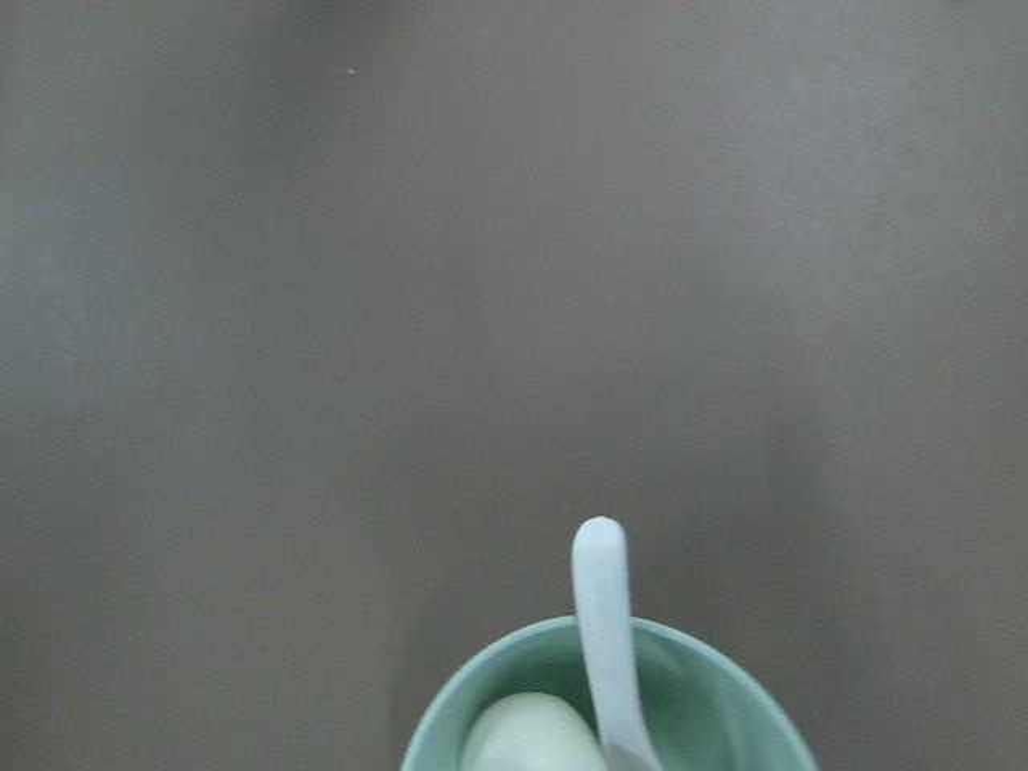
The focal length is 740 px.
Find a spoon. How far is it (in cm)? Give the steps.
Pixel: (598, 550)
Edges: (583, 651), (632, 643)
Size in the image = sqrt((632 - 583)**2 + (651 - 643)**2) = 50 px
Physical size ~ 1.6 cm
Depth = focal length * physical size / size in the image = 740 * 1.6 / 50 = 23.7 cm
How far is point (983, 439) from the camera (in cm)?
27.0
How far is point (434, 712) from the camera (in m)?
0.24
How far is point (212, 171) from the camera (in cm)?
39.5
